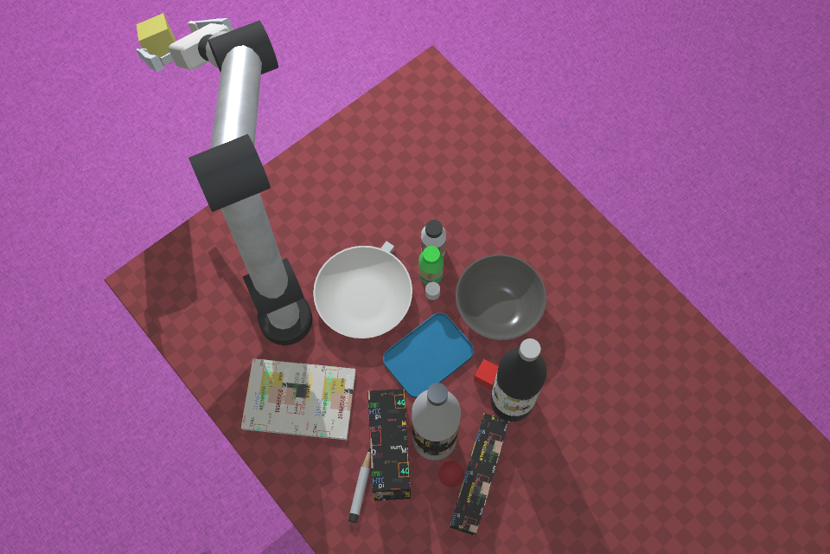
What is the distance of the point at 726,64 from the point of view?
275.7cm

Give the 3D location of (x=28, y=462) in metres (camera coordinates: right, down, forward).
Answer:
(-0.923, 0.444, 2.355)

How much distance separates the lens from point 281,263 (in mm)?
1510

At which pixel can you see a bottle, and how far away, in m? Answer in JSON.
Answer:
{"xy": [519, 381], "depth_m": 1.512}

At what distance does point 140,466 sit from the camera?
2.351 metres

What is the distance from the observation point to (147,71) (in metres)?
2.757

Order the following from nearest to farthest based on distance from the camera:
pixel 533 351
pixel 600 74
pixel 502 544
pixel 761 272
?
pixel 533 351, pixel 502 544, pixel 761 272, pixel 600 74

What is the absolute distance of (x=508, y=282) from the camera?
1.788m

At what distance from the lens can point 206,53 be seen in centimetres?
146.2

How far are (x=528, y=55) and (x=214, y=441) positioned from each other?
1.355m

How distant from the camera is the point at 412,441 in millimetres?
1687

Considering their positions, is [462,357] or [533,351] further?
[462,357]

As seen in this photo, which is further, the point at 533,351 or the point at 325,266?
the point at 325,266

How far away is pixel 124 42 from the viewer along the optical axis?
2792 millimetres

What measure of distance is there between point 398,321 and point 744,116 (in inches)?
56.48

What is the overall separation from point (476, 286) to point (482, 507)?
15.61 inches

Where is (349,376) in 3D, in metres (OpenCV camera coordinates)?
(-0.114, 0.175, 1.724)

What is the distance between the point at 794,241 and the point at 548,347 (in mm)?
1120

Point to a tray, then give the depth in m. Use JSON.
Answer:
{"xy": [428, 354], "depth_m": 1.747}
